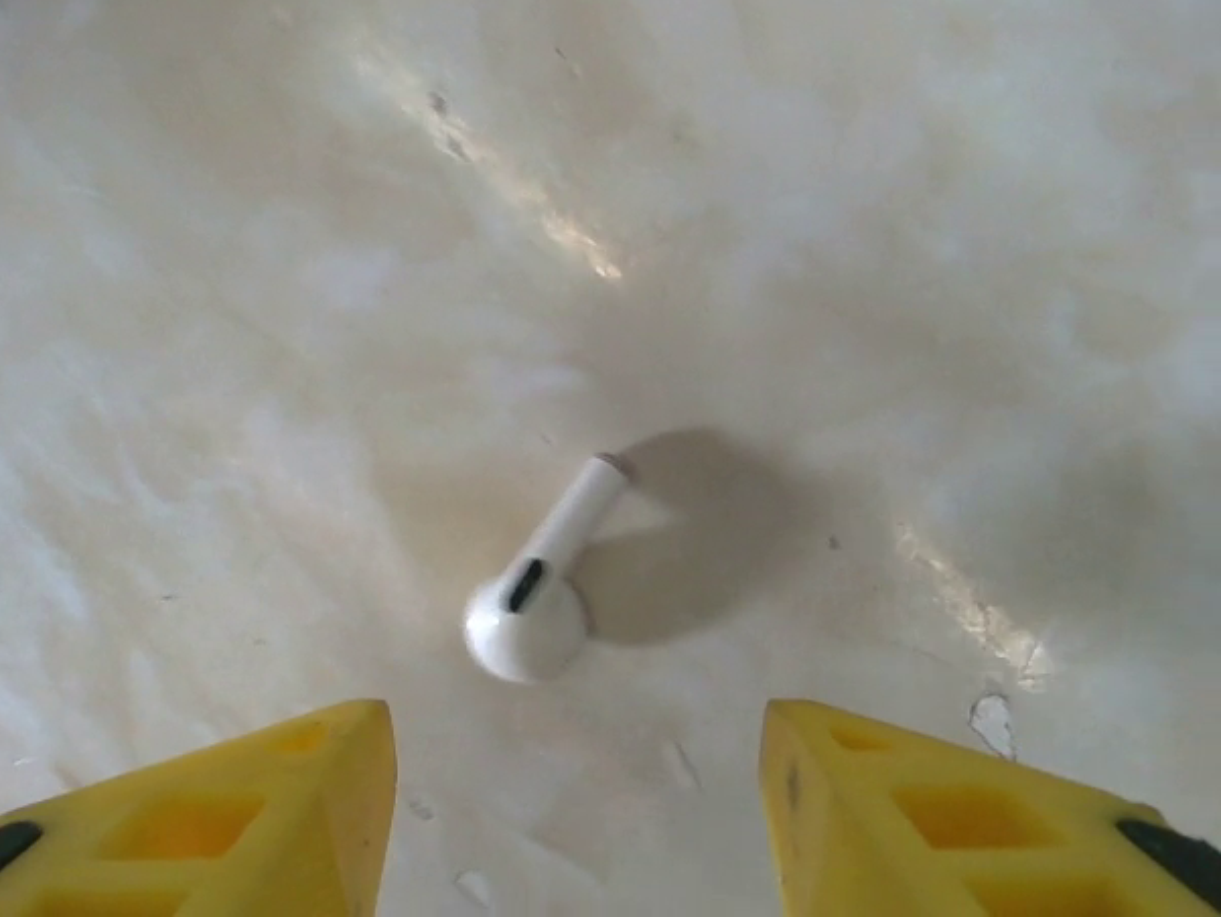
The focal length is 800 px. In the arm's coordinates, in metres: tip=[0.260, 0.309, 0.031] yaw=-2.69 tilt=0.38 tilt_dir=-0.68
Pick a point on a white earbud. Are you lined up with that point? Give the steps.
White earbud: at (528, 605)
Going straight down, the gripper lands at: (602, 665)
Offset right in the picture ~ -0.010 m
Offset up in the picture ~ 0.008 m
Picture right, in the arm's axes = (cos(yaw), sin(yaw)) = (cos(-2.69), sin(-2.69)) = (-0.900, -0.436)
Picture up, in the arm's axes = (-sin(yaw), cos(yaw)) = (0.436, -0.900)
Move = offset right * picture right + offset up * picture up = -0.010 * (-0.900, -0.436) + 0.008 * (0.436, -0.900) = (0.012, -0.003) m
Goal = tip + move = (0.260, 0.309) + (0.012, -0.003) = (0.272, 0.306) m
Distance to move = sqrt(0.012**2 + (-0.003)**2) = 0.012 m
Lined up (within 0.02 m)? 0.012 < 0.02, so yes
